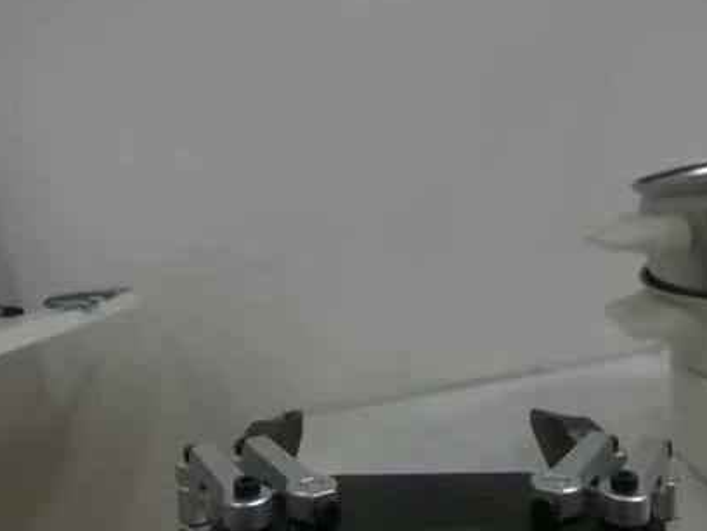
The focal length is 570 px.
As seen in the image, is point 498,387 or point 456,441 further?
point 498,387

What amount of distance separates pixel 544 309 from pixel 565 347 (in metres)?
0.055

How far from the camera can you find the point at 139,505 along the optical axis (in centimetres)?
82.0

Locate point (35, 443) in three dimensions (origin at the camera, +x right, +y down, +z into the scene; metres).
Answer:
(-0.459, 0.257, 0.836)

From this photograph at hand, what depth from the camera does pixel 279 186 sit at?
72.5 centimetres

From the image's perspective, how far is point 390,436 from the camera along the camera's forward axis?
0.615 meters

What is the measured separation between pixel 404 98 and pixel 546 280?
0.277 metres

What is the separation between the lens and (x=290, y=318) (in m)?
0.745

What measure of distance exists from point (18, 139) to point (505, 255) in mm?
648

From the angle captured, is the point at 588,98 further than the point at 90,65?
No

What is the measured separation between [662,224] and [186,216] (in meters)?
0.573

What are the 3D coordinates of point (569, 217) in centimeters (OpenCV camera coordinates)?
(25.8, -5.6, 67.1)

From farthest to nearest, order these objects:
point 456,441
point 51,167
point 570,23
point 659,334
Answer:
point 51,167 > point 570,23 > point 456,441 > point 659,334

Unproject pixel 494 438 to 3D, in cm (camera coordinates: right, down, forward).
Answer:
(13.9, 17.0, 54.9)

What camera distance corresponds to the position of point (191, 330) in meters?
0.771

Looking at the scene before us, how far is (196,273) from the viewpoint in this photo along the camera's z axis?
759mm

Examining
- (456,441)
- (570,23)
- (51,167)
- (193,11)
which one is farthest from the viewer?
(51,167)

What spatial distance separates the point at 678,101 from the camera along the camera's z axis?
2.082 feet

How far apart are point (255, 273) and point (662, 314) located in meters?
0.504

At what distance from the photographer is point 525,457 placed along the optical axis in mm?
493

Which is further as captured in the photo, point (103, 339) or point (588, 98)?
point (103, 339)

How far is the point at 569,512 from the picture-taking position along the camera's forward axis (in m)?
0.147

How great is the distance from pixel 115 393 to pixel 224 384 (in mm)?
161
